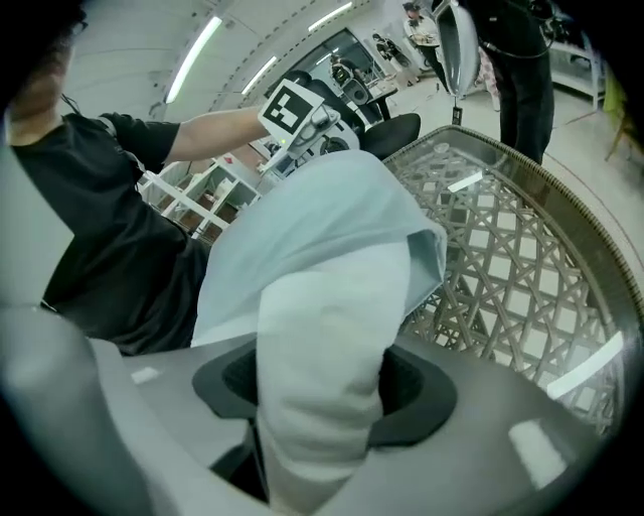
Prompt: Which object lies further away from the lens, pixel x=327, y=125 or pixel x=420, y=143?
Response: pixel x=420, y=143

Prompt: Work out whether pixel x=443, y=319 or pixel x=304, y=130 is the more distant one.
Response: pixel x=304, y=130

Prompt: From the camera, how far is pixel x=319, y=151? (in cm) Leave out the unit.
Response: 22.8

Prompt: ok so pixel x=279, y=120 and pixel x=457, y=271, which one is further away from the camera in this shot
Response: pixel x=279, y=120

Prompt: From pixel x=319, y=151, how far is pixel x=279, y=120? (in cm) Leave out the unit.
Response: 8.4

